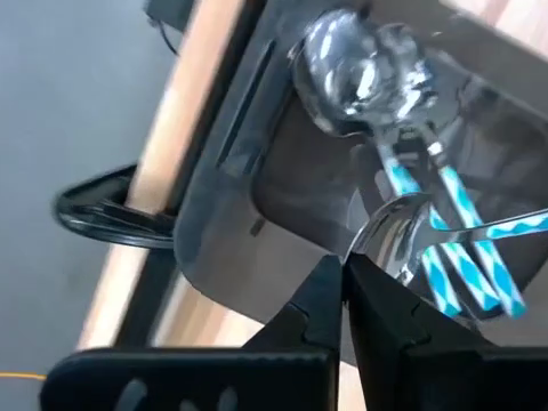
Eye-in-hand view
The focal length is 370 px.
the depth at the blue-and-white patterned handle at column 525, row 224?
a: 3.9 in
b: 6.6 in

b

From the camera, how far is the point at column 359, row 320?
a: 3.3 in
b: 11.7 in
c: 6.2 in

a

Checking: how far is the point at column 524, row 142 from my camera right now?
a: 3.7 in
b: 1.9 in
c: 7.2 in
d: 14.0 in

c

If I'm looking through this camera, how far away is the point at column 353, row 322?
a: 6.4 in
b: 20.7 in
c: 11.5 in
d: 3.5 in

d

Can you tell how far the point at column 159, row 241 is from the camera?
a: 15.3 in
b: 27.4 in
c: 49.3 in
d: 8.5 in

d

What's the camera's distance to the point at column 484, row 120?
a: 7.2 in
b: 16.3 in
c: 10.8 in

a

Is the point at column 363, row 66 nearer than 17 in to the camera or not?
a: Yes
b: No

a

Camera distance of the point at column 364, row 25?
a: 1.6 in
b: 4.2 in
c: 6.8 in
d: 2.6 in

c

